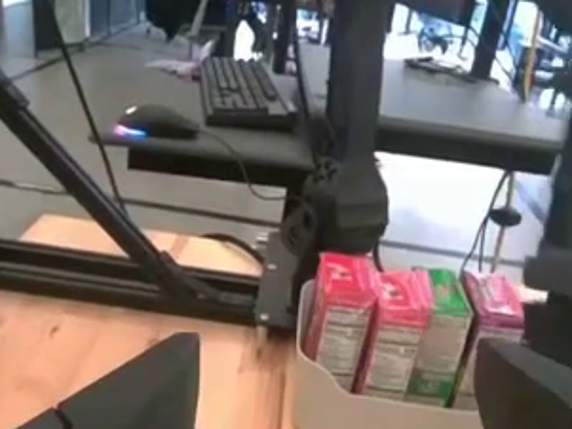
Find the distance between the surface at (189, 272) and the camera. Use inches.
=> 27
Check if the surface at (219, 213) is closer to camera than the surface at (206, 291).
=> no
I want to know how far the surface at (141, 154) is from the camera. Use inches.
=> 37
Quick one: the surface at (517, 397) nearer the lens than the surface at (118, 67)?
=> yes
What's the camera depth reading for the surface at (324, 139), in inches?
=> 23
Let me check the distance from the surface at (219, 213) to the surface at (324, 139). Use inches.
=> 86
